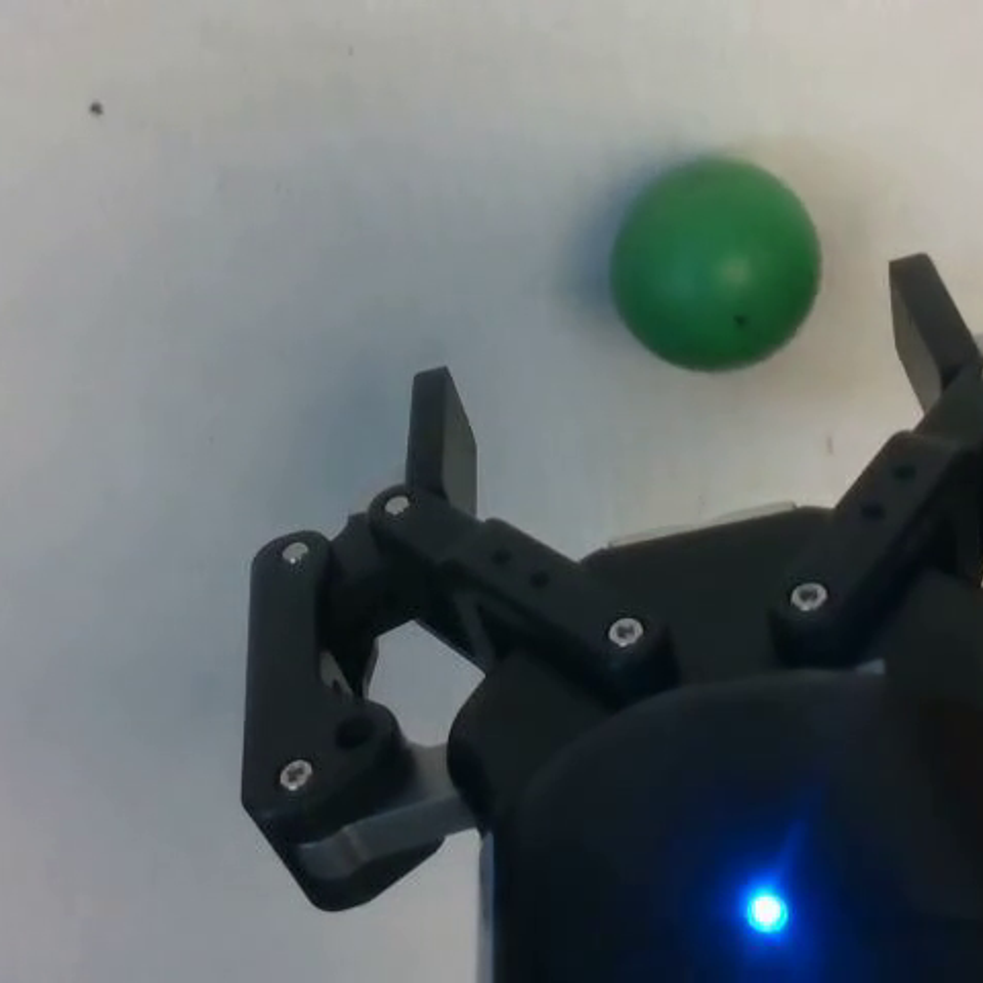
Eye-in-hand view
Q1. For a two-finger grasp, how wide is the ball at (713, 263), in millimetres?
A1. roughly 43 millimetres

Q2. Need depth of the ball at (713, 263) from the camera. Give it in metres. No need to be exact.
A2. roughly 0.24 metres

